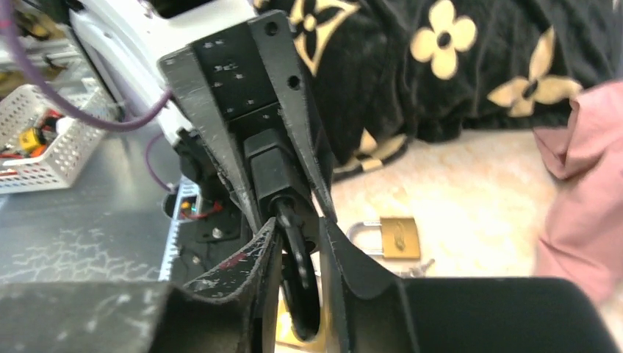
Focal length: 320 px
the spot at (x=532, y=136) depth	58 centimeters
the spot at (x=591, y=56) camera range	52 centimeters
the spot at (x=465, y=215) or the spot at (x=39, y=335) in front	The spot at (x=39, y=335)
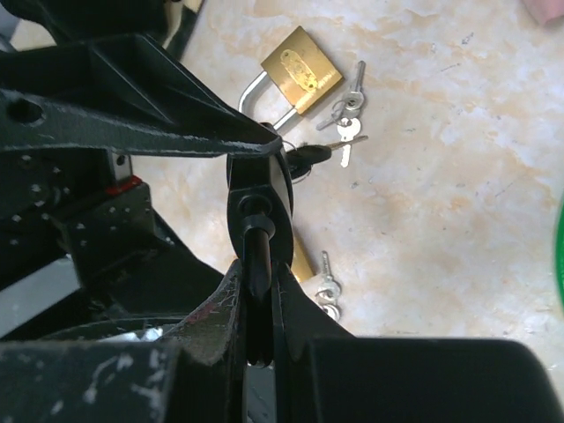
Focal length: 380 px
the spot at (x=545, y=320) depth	28 centimeters
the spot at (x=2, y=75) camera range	12 centimeters
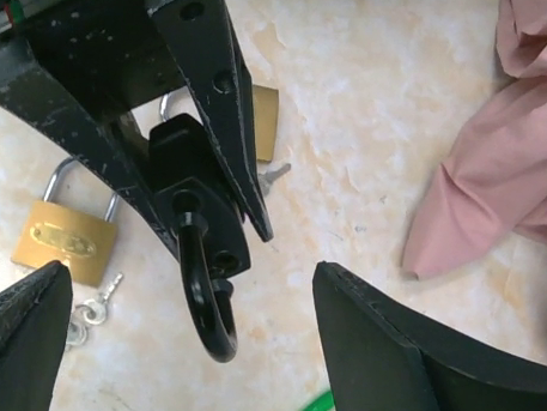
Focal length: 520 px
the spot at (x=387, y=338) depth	10 centimeters
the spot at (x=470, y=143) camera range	47 centimeters
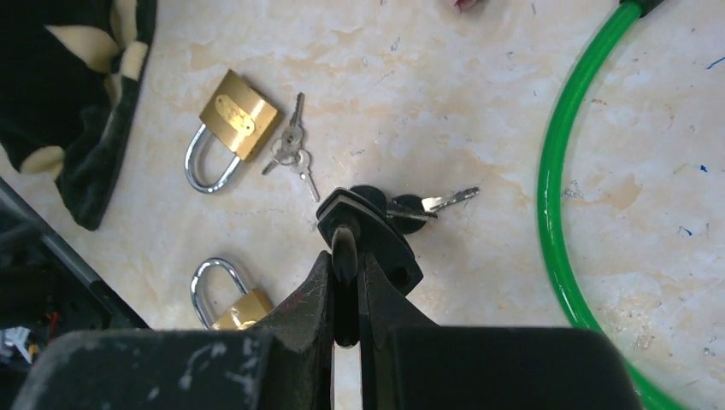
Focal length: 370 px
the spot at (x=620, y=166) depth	21 centimeters
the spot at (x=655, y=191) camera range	20 centimeters
